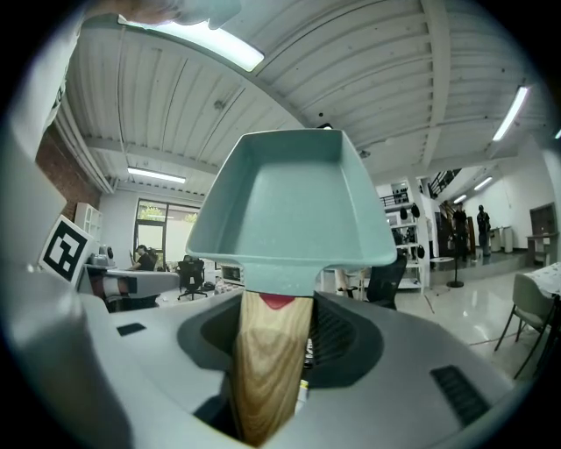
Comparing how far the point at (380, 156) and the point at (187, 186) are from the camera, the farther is the point at (187, 186).
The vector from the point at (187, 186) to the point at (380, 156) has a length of 5.0 m.
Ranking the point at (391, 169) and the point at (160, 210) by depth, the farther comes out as the point at (160, 210).
